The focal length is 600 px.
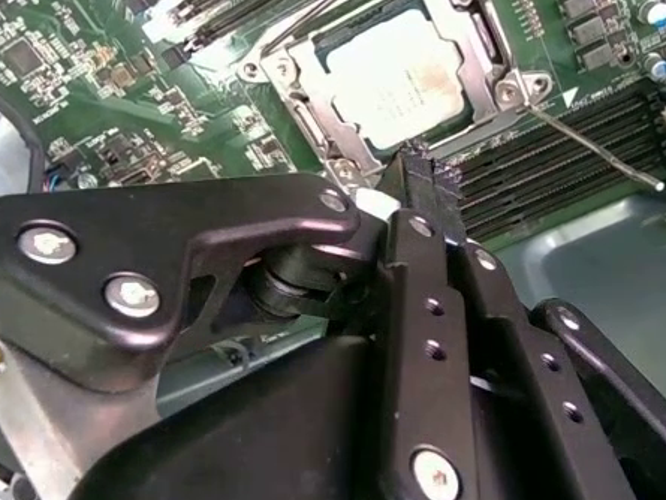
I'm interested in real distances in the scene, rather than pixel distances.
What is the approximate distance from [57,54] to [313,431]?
0.207 meters

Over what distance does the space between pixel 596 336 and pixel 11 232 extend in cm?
10.0

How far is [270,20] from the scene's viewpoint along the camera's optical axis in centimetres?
21.0

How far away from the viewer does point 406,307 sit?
0.292 ft

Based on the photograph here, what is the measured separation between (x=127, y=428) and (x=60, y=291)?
0.018 meters

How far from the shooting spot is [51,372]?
73mm

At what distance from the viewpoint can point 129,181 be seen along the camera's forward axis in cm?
25.2

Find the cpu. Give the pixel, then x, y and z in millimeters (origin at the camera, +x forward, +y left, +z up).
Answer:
(394,77), at (212, -22, 63)

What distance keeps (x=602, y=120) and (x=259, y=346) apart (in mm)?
185

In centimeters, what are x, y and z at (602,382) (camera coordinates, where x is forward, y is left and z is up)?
(10.2, -4.7, -2.3)

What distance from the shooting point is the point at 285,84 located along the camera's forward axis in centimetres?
22.0

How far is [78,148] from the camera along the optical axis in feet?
0.808

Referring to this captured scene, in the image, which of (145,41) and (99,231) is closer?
(99,231)

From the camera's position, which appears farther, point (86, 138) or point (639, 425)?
point (86, 138)

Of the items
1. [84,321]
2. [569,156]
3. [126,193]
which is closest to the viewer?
[84,321]

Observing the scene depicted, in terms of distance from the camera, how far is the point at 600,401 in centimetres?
10.1

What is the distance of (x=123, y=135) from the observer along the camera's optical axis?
0.241 m

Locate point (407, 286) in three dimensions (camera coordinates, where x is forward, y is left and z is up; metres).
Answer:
(0.094, -0.012, -0.006)
